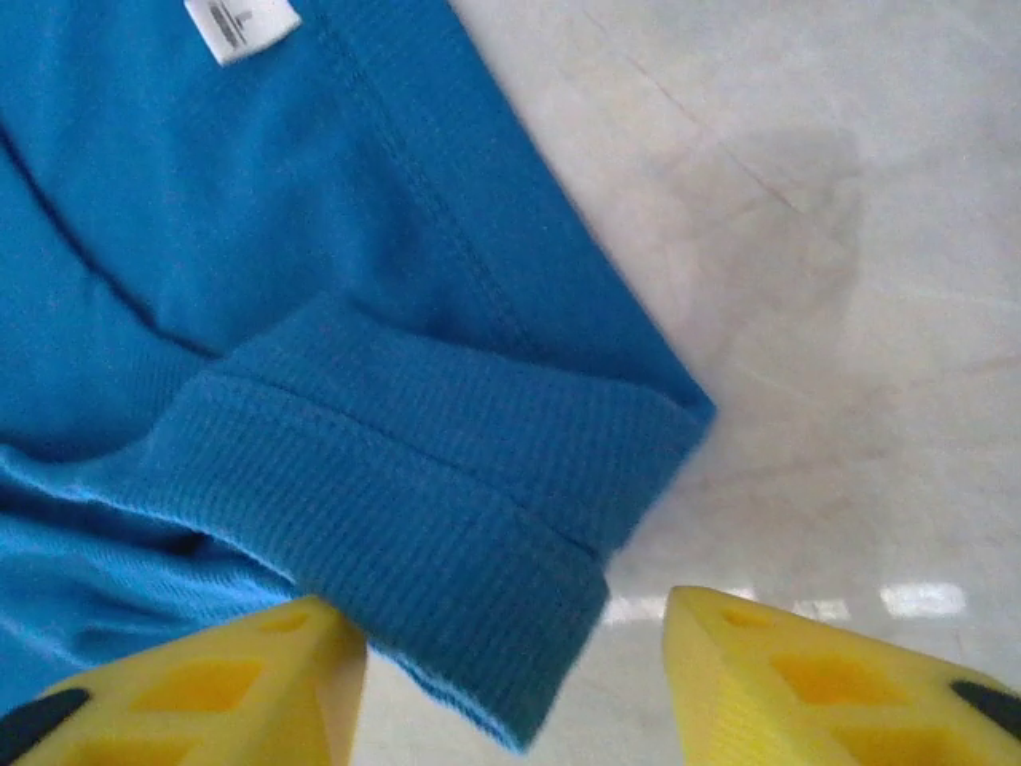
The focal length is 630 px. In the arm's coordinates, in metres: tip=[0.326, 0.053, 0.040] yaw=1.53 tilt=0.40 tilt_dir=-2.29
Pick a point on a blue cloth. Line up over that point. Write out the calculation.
Blue cloth: pixel (324, 350)
Where the gripper would land: (513, 621)
Error right in the image ~ -0.034 m
Error up in the image ~ 0.039 m
Image right, in the arm's axes = (cos(yaw), sin(yaw)) = (cos(1.53), sin(1.53)) = (0.041, 0.999)
Image up, in the arm's axes = (-sin(yaw), cos(yaw)) = (-0.999, 0.041)
Move = error right * image right + error up * image up = -0.034 * (0.041, 0.999) + 0.039 * (-0.999, 0.041) = (-0.040, -0.032) m
Goal = tip + move = (0.326, 0.053) + (-0.040, -0.032) = (0.286, 0.021) m
Distance to move = sqrt((-0.040)**2 + (-0.032)**2) = 0.051 m
Lined up already (within 0.02 m)? 0.051 >= 0.02, so no
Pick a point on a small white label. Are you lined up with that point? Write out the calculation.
Small white label: pixel (240, 27)
Where the gripper would land: (513, 621)
Error right in the image ~ -0.059 m
Error up in the image ~ 0.095 m
Image right, in the arm's axes = (cos(yaw), sin(yaw)) = (cos(1.53), sin(1.53)) = (0.041, 0.999)
Image up, in the arm's axes = (-sin(yaw), cos(yaw)) = (-0.999, 0.041)
Move = error right * image right + error up * image up = -0.059 * (0.041, 0.999) + 0.095 * (-0.999, 0.041) = (-0.097, -0.055) m
Goal = tip + move = (0.326, 0.053) + (-0.097, -0.055) = (0.229, -0.002) m
Distance to move = sqrt((-0.097)**2 + (-0.055)**2) = 0.112 m
Lined up (within 0.02 m)? 0.112 >= 0.02, so no
